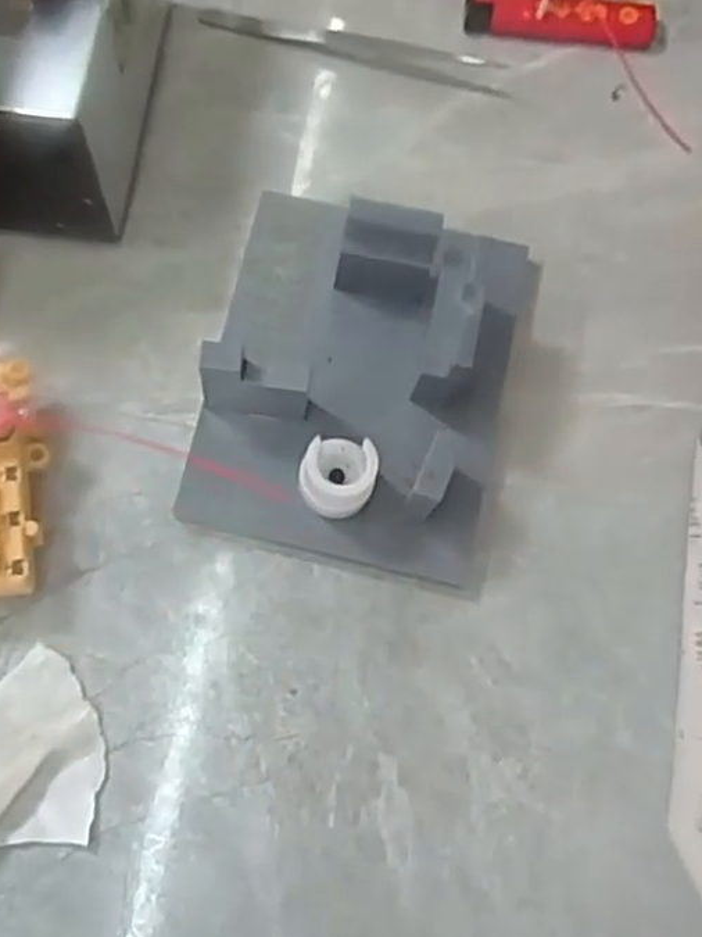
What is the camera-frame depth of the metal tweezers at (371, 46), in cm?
37.7
